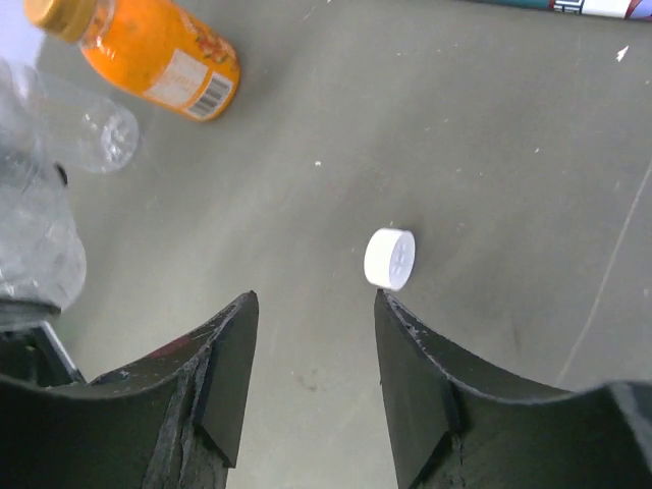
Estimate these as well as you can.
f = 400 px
Operator: If a tag for the gripper must sit beside it facing away from the orange bottle at [148, 46], should it go on the gripper's left or right side?
Robot: Right.
Operator: To centre the orange bottle at [148, 46] in the shot, which way should the camera pan, left or right?
Robot: Left.
